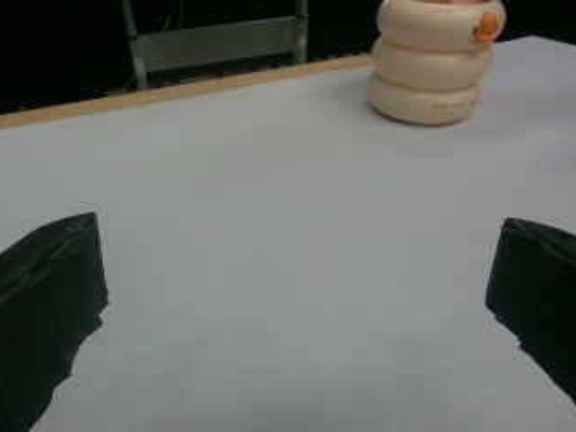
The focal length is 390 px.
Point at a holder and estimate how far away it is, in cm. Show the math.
Pixel: (438, 62)
Endpoints: (371, 51), (489, 66)
Apparent span = √((489 − 371)² + (66 − 51)²) = 119 px
Real span ≈ 9.9 cm
Distance from the camera = focal length × real span ÷ apparent span = 390 × 9.9 ÷ 119 = 32.4 cm
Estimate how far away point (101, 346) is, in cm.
18.2
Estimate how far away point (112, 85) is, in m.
1.72
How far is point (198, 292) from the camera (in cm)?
20.7
